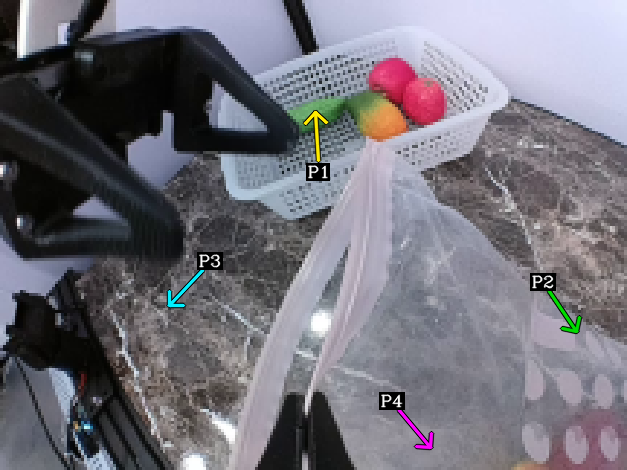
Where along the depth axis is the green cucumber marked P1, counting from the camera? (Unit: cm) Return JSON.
{"value_cm": 49.4}
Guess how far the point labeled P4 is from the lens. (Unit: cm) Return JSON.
{"value_cm": 24.5}
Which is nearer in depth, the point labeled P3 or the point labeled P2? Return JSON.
{"value": "point labeled P2"}
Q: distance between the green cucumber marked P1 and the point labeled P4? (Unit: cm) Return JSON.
{"value_cm": 46.2}
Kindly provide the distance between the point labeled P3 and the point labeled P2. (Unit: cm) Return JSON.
{"value_cm": 48.9}
